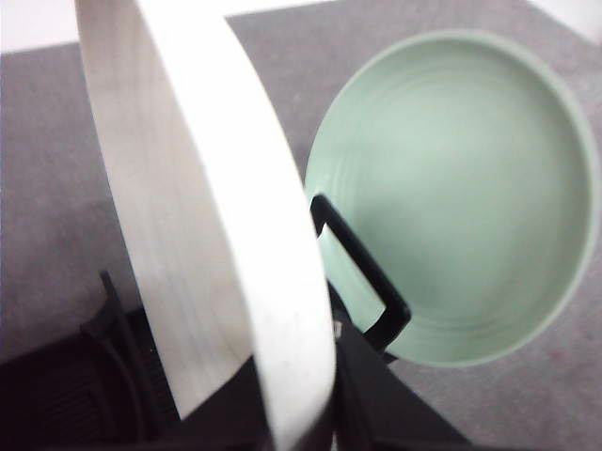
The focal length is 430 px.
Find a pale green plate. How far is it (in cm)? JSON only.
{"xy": [461, 196], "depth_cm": 27.3}
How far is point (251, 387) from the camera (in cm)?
8.5
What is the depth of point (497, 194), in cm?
25.7
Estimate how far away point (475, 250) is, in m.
0.268
